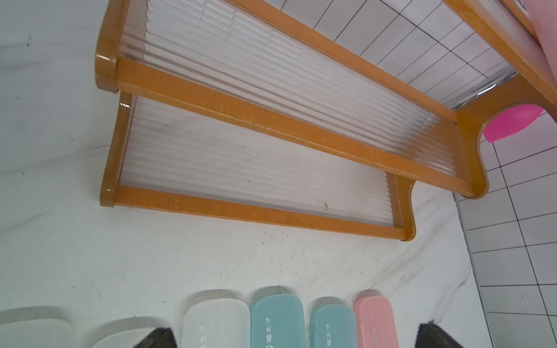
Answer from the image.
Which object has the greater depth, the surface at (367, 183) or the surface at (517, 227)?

surface at (517, 227)

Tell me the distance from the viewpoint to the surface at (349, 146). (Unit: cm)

27.6

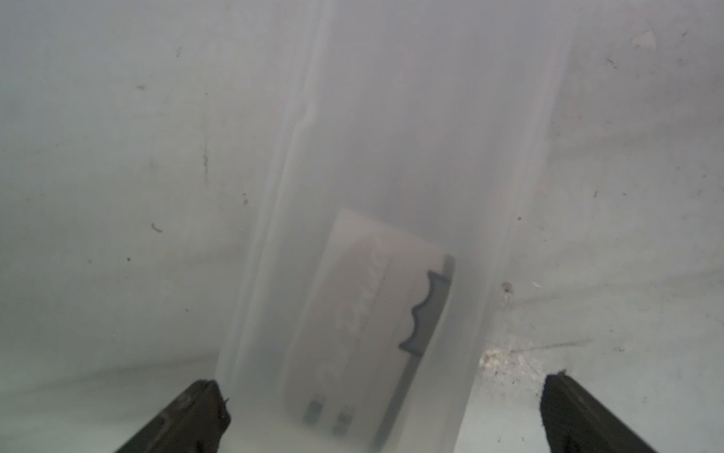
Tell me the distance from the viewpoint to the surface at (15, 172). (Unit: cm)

10.1

